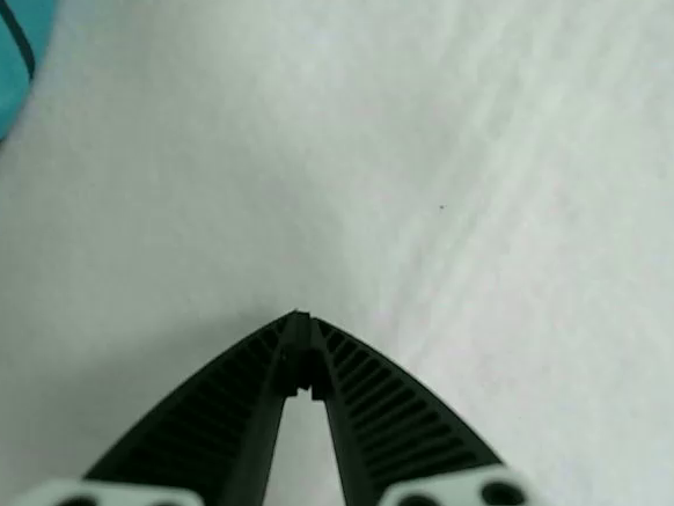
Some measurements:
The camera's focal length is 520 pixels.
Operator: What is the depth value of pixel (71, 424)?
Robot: 14.6 cm
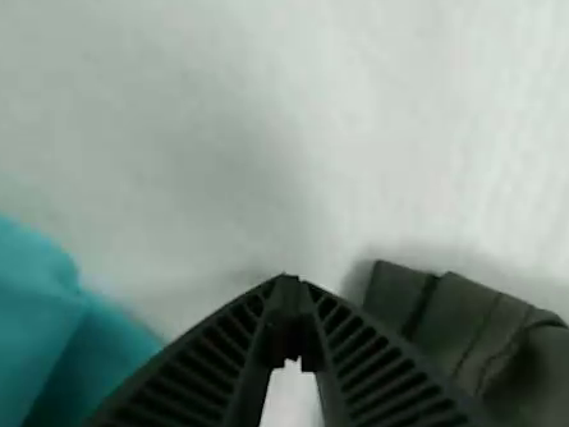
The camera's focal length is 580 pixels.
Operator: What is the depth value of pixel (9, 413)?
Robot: 12.0 cm
